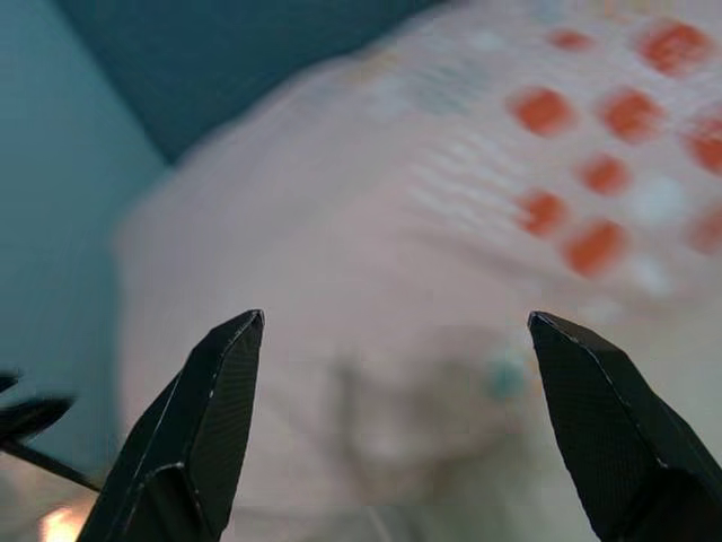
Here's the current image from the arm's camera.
Which is the closer of the two, the spot at x=554, y=367 or the spot at x=641, y=57? Depth-wise, of the spot at x=554, y=367 and the spot at x=641, y=57, the nearer is the spot at x=554, y=367.
Quick one: the spot at x=518, y=43 or the spot at x=240, y=325, which is farther out from the camera? Of the spot at x=240, y=325 and the spot at x=518, y=43, the one sitting further away is the spot at x=518, y=43.
What's the distance to the spot at x=591, y=515 from the camera position? Relative to the camera, the spot at x=591, y=515 sits at a depth of 80 millimeters.
Is it the case that the spot at x=623, y=60 lies farther from the camera than the spot at x=317, y=328? True or false? True.
Determine the distance from the spot at x=518, y=43 to the spot at x=240, y=325. Measured point to point, the spot at x=518, y=43 and the spot at x=240, y=325 are 310 millimeters apart.
